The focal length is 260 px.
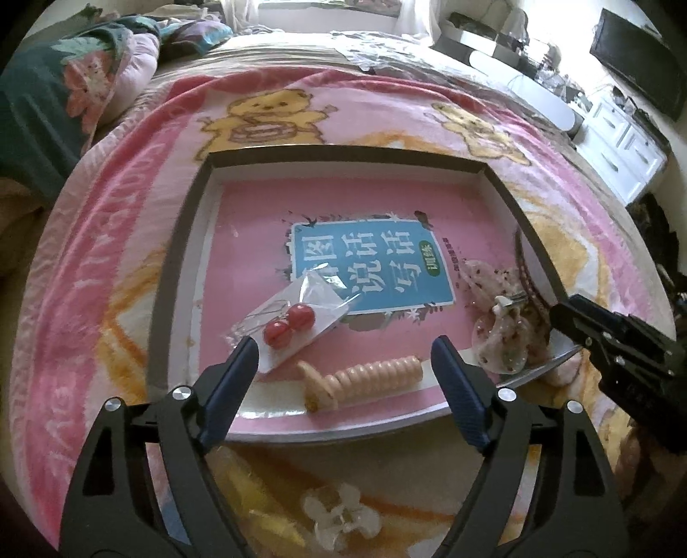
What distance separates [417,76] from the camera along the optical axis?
1.673 ft

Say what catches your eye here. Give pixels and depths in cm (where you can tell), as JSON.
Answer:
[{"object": "white flower clip", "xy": [339, 522]}, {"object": "shallow dark-rimmed box", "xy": [180, 258], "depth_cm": 15.9}, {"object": "pink teddy-bear blanket", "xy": [107, 241]}, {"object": "blue label", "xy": [369, 266], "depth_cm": 19.8}, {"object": "peach spiral hair tie", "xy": [365, 380]}]

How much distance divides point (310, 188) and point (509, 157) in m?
0.36

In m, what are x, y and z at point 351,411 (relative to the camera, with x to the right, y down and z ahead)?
(0.005, 0.082, 0.142)

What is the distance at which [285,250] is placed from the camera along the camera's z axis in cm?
20.0

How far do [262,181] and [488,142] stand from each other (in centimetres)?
39.4

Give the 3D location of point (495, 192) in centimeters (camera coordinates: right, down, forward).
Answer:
(16.9, -9.0, 24.9)

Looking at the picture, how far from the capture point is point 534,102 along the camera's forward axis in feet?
3.60

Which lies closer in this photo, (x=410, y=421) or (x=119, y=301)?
(x=410, y=421)

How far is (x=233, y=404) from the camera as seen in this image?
8.0 cm

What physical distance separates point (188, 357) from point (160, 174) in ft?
0.74

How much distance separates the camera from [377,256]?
7.97 inches

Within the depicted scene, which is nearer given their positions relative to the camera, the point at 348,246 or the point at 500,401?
the point at 500,401

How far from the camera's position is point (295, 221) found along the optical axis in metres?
0.22

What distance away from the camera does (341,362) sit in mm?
159

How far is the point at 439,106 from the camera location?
428 millimetres

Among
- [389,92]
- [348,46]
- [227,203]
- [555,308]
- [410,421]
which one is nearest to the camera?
[410,421]

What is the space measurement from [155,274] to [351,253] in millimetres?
162
